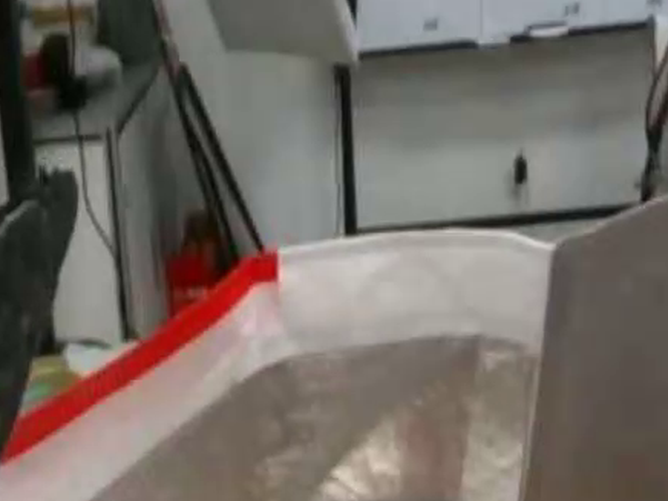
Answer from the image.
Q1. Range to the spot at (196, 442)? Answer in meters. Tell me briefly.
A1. The spot at (196, 442) is at a depth of 0.24 metres.

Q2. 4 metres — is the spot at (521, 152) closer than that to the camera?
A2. Yep

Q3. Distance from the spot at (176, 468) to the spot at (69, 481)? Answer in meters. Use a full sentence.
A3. The distance from the spot at (69, 481) to the spot at (176, 468) is 0.04 metres.

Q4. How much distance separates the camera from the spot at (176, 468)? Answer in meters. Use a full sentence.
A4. The z-distance from the camera to the spot at (176, 468) is 0.24 metres.

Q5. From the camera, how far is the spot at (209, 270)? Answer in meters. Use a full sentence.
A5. From the lens, the spot at (209, 270) is about 2.76 metres away.

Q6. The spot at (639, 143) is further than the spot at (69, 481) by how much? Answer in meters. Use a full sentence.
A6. The distance from the camera to the spot at (639, 143) exceeds that to the spot at (69, 481) by 2.74 metres.

